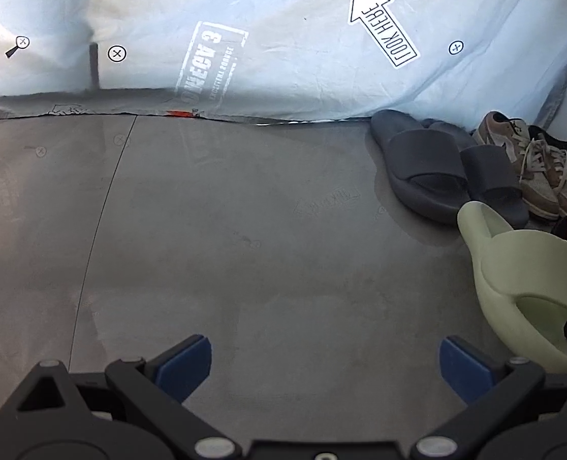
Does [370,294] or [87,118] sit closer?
[370,294]

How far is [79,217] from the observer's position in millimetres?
396

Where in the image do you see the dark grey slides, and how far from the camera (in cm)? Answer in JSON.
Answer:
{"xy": [443, 168], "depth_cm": 48.3}

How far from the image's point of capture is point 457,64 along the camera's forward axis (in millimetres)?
560

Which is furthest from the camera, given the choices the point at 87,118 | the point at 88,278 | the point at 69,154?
the point at 87,118

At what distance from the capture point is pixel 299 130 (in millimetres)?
590

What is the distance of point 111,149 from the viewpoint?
1.594ft

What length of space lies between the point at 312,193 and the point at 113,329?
0.964 ft

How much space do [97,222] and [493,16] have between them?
65.7 centimetres

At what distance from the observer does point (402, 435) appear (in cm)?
28.6

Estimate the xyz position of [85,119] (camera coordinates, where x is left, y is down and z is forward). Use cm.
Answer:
(31.9, -17.6, 52.8)

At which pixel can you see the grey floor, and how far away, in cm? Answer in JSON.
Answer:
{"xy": [219, 249], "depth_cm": 40.0}

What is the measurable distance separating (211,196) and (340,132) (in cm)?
26.8

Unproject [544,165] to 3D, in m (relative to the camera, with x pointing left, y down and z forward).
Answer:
(-0.478, -0.127, 0.574)

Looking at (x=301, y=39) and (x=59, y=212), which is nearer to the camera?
(x=59, y=212)

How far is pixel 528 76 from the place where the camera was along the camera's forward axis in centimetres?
58.6

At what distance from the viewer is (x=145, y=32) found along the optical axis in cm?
50.0

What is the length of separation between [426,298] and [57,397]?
1.272ft

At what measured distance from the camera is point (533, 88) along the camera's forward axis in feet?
1.986
